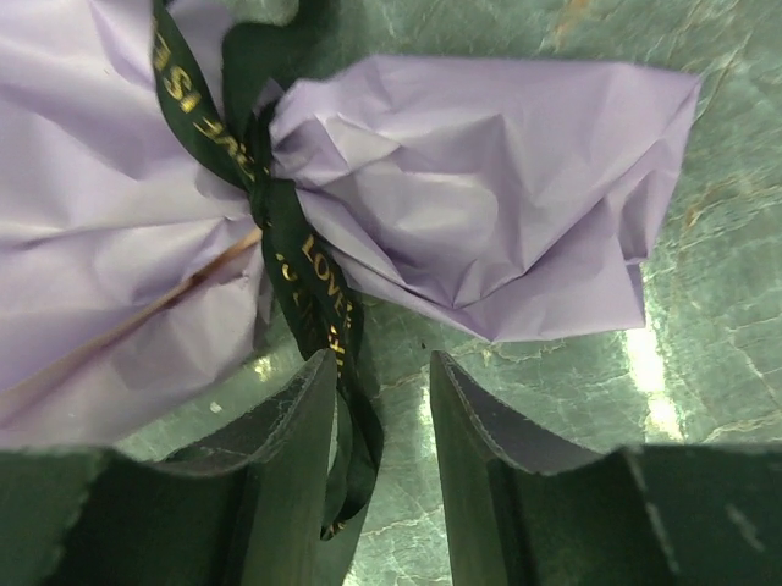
Lining my fingers up with the black ribbon at (232, 143) takes a sideways move of 52 mm to the left.
The fingertips would come level with the black ribbon at (232, 143) after a forward move of 66 mm.
